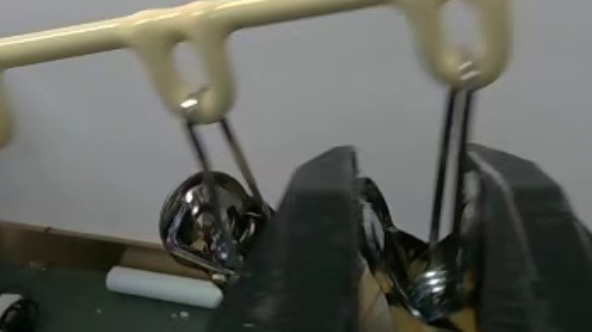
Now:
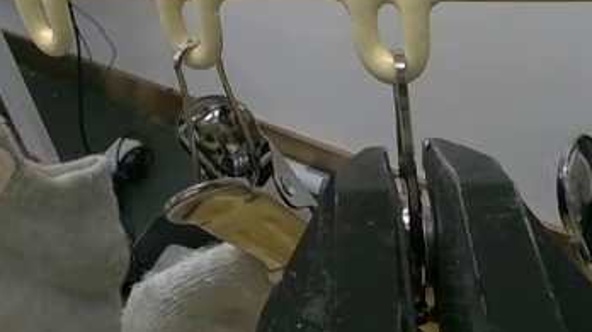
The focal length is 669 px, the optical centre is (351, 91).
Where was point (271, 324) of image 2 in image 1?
on the gripper
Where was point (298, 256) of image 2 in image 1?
on the gripper
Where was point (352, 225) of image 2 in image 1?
on the gripper
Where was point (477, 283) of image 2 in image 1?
on the gripper
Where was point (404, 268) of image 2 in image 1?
on the gripper
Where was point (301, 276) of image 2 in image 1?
on the gripper
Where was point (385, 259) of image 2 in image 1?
on the gripper
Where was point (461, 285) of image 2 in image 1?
on the gripper
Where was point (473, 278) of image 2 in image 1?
on the gripper
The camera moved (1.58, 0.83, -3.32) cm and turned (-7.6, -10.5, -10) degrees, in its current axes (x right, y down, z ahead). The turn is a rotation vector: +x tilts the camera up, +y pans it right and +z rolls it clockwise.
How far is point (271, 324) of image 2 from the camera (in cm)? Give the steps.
Match in image 1: it moves with the camera, so can't triangulate
Depth by eye ≈ 6.8 cm
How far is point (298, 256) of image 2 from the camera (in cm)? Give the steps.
Match in image 1: it moves with the camera, so can't triangulate
Depth by eye ≈ 7.5 cm
